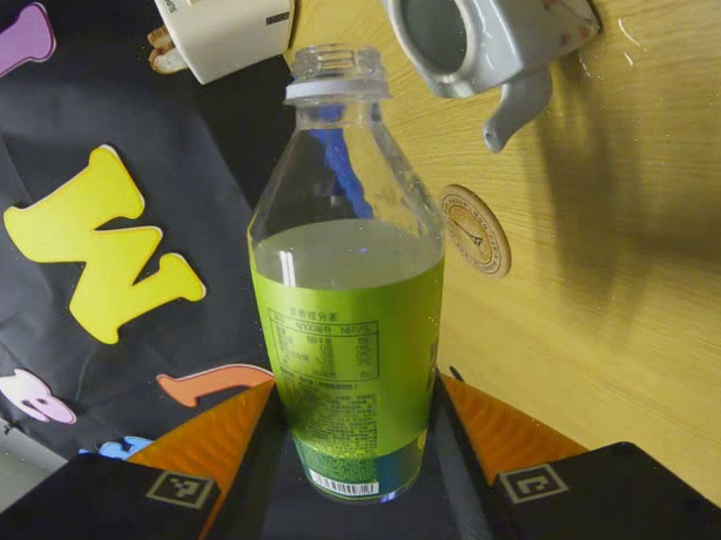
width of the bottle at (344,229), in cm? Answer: 5.0 cm.
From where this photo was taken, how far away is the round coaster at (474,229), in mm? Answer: 321 mm.
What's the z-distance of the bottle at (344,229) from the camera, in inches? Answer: 3.5 in.
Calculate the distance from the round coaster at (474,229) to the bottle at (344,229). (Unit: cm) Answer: 25.6 cm.
